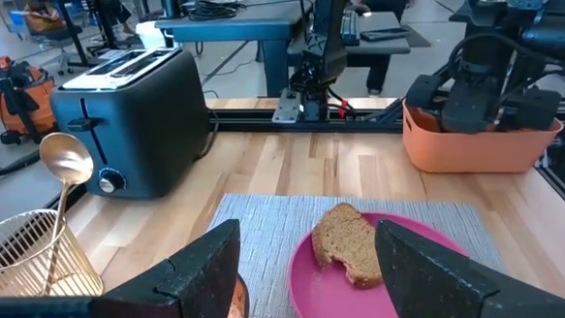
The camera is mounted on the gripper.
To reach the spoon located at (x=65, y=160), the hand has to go left.
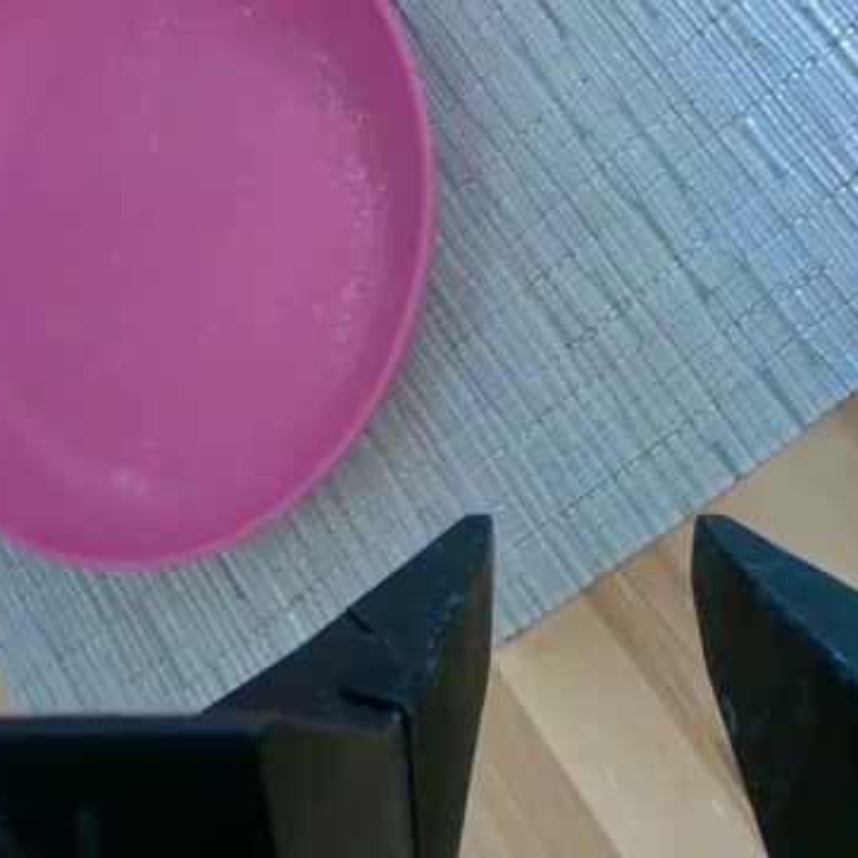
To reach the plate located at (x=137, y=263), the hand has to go left.
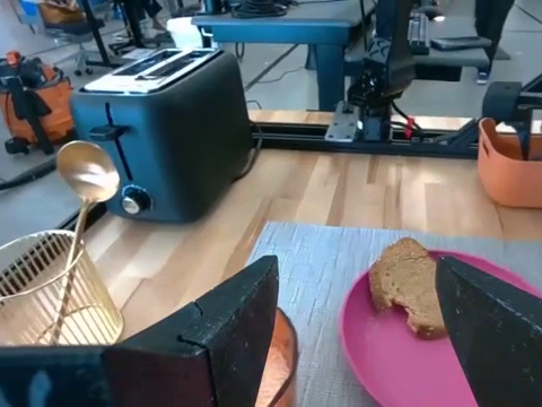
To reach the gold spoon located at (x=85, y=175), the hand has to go left.
